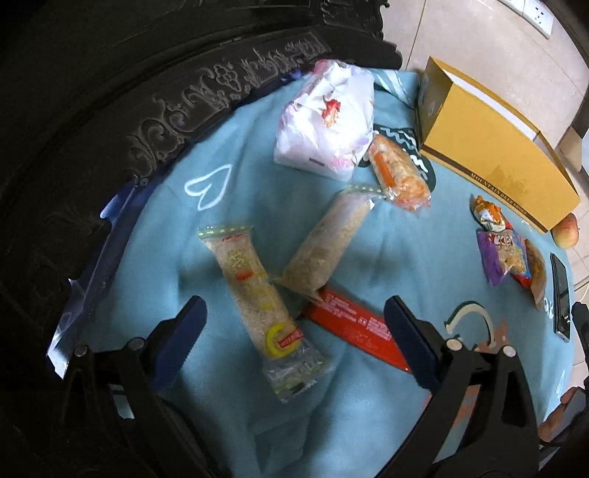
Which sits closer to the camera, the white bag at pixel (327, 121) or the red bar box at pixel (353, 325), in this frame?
red bar box
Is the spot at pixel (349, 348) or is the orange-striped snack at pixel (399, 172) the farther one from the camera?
orange-striped snack at pixel (399, 172)
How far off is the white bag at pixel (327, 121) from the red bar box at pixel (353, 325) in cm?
17.4
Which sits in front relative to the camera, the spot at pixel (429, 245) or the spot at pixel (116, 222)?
spot at pixel (116, 222)
